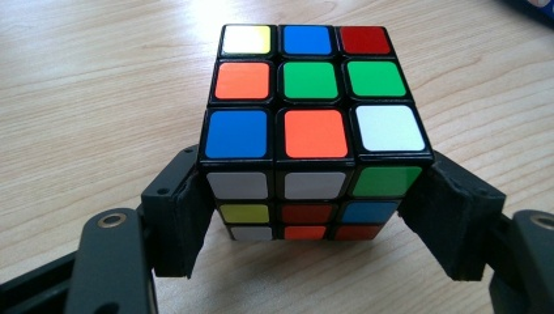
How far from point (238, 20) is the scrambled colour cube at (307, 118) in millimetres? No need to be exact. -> 158
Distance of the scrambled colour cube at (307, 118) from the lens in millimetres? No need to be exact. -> 71
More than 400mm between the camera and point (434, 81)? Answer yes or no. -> No
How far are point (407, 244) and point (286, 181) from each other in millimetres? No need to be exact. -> 70
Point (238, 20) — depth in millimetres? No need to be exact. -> 199
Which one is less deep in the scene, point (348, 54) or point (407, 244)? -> point (348, 54)
